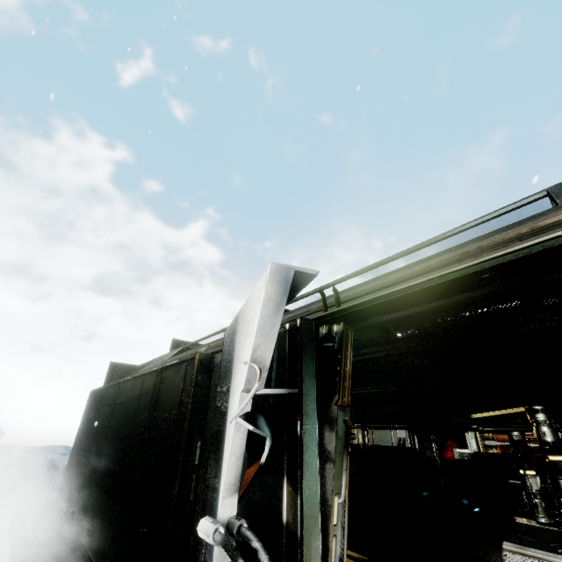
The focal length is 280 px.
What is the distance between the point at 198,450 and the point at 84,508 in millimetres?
3888

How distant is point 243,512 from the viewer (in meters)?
2.10

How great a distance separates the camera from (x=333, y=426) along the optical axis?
2070 mm

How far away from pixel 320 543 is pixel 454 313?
5581 mm

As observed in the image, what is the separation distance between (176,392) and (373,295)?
289cm

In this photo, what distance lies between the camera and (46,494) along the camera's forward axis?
10148mm

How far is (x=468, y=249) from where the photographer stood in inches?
77.4

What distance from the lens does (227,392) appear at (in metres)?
2.13

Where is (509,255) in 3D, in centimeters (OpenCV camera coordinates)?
(122, -13, 150)

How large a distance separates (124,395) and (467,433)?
907 cm

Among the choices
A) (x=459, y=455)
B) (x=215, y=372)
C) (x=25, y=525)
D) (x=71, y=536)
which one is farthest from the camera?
(x=459, y=455)

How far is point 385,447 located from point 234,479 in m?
9.76

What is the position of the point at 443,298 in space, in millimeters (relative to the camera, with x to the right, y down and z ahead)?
(3313, 348, 5715)

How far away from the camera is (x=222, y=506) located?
1.70 meters

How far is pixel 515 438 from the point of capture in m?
6.07

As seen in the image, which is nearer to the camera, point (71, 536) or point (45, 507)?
point (71, 536)

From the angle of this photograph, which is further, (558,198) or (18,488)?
(18,488)

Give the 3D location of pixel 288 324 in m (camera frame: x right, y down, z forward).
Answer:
(0.07, 0.39, 2.53)

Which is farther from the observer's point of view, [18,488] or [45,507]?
[18,488]

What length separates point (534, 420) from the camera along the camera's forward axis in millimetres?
5957

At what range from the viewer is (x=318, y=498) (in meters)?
1.89

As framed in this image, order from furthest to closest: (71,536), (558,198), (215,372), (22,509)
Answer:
(22,509), (71,536), (215,372), (558,198)

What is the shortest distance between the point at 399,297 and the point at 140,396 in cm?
500
